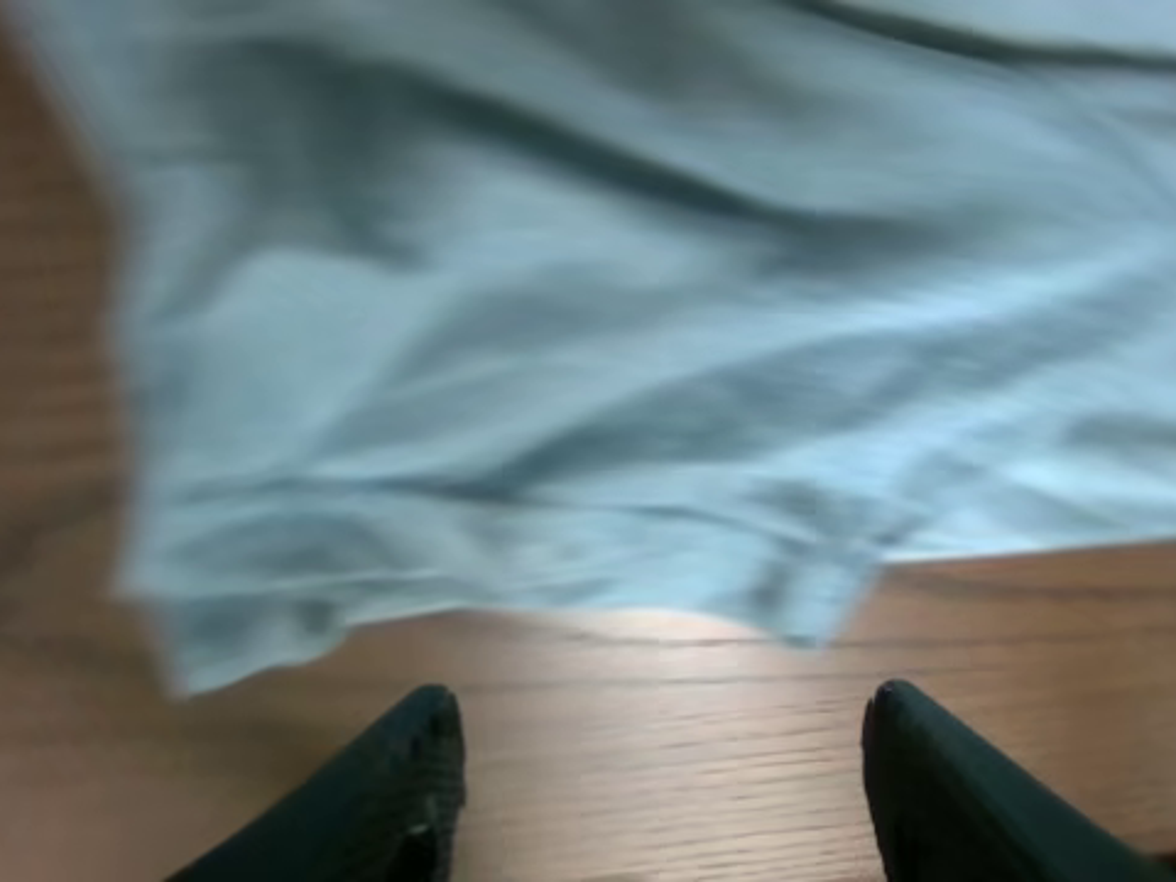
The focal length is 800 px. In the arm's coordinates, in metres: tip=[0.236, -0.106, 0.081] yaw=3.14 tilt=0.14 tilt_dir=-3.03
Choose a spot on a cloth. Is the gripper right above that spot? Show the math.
Cloth: at (689, 305)
Where the gripper would land: (605, 416)
Gap right in the image ≈ 0.018 m
Gap up in the image ≈ 0.026 m
Image right, in the arm's axes = (cos(yaw), sin(yaw)) = (cos(3.14), sin(3.14)) = (-1.000, 0.002)
Image up, in the arm's axes = (-sin(yaw), cos(yaw)) = (-0.002, -1.000)
Move = gap right × image right + gap up × image up = 0.018 × (-1.000, 0.002) + 0.026 × (-0.002, -1.000) = (-0.018, -0.026) m
New position = tip + move = (0.236, -0.106) + (-0.018, -0.026) = (0.218, -0.132) m
Distance to move = √((-0.018)² + (-0.026)²) = 0.032 m
Lined up (within 0.02 m)? 0.032 ≥ 0.02, so no
